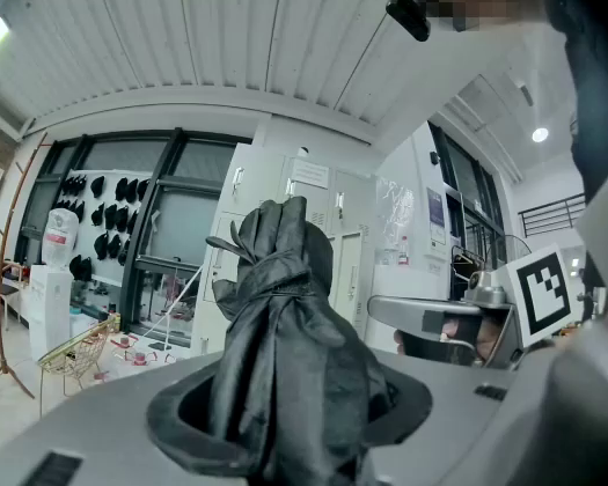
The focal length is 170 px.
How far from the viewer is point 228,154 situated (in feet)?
5.785

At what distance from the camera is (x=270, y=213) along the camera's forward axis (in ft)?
0.365

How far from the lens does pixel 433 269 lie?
1.769 m

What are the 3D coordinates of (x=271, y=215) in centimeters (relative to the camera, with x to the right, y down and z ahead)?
(-2.1, -1.8, 11.1)

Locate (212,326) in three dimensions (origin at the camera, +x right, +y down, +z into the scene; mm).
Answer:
(-416, 386, 683)

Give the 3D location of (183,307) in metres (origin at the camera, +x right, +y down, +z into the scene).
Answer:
(-1.168, 0.622, 1.401)

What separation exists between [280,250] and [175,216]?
5.959 ft

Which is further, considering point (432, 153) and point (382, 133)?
point (432, 153)

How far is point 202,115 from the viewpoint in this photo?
1417 mm

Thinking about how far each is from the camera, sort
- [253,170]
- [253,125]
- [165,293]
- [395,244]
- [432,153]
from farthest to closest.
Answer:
1. [432,153]
2. [253,125]
3. [165,293]
4. [395,244]
5. [253,170]

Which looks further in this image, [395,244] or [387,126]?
[387,126]

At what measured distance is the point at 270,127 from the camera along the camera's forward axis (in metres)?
1.529

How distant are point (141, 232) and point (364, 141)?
246.4 cm

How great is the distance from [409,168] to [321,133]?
3.773 feet

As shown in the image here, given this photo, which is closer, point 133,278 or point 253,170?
point 253,170

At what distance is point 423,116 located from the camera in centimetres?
123.2

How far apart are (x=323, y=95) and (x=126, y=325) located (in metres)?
2.823

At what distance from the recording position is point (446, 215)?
1.980 meters

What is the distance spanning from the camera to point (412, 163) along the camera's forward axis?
6.491 feet

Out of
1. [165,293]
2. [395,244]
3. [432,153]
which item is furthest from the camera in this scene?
[432,153]

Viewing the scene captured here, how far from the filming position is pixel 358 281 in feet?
2.276

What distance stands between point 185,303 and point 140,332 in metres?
0.503

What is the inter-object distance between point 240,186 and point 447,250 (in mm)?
2358
